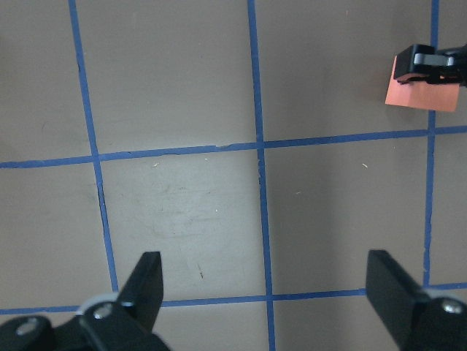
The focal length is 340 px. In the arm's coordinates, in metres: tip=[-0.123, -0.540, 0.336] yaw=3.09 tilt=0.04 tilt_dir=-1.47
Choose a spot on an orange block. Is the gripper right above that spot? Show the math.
Orange block: pixel (416, 94)
Spot straight below the gripper: (254, 162)
Error right in the image ~ 0.193 m
Error up in the image ~ 0.089 m
Image right, in the arm's axes = (cos(yaw), sin(yaw)) = (cos(3.09), sin(3.09)) = (-0.999, 0.052)
Image up, in the arm's axes = (-sin(yaw), cos(yaw)) = (-0.052, -0.999)
Move = error right * image right + error up * image up = 0.193 * (-0.999, 0.052) + 0.089 * (-0.052, -0.999) = (-0.197, -0.079) m
Goal = tip + move = (-0.123, -0.540) + (-0.197, -0.079) = (-0.320, -0.619) m
Distance to move = sqrt((-0.197)**2 + (-0.079)**2) = 0.212 m
Lined up (within 0.02 m)? 0.212 >= 0.02, so no
